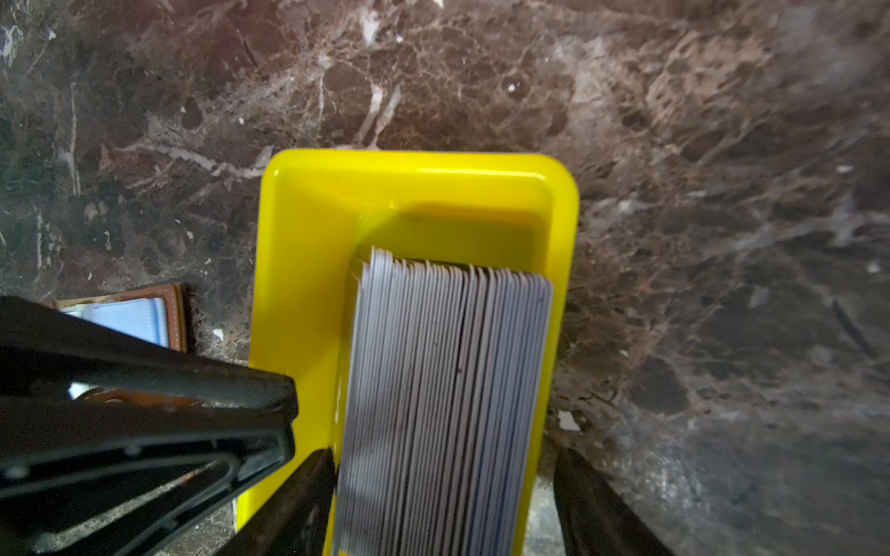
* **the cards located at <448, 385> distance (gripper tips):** 3.4 cm
